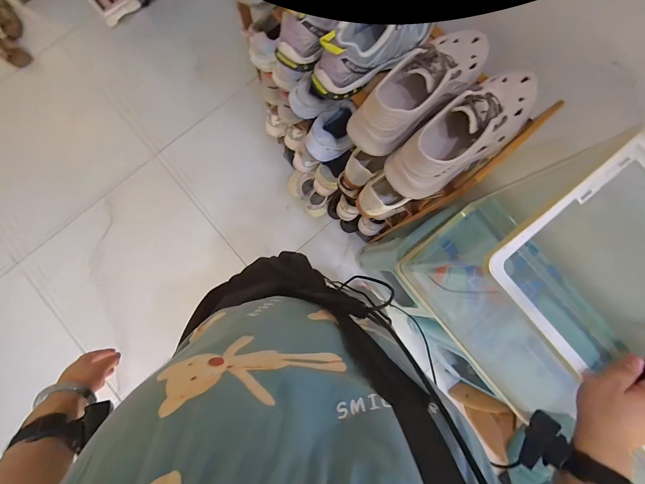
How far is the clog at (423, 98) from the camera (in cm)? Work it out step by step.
Edges: (352, 143), (484, 34)
Real size across the line of sight: about 29.9 cm
Size in pixels = sqrt((484 - 352)^2 + (143 - 34)^2) = 171 px
Focal length: about 280 px
Distance = focal length * real size / size in pixels = 280 * 29.9 / 171 = 49.0 cm
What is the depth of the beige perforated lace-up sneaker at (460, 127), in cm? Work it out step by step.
Edges: (389, 183), (537, 78)
Real size across the line of sight: about 30.7 cm
Size in pixels = sqrt((537 - 389)^2 + (183 - 78)^2) = 181 px
Distance = focal length * real size / size in pixels = 280 * 30.7 / 181 = 47.5 cm
